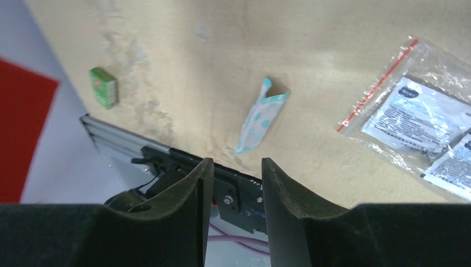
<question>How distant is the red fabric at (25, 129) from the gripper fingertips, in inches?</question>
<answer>5.7</answer>
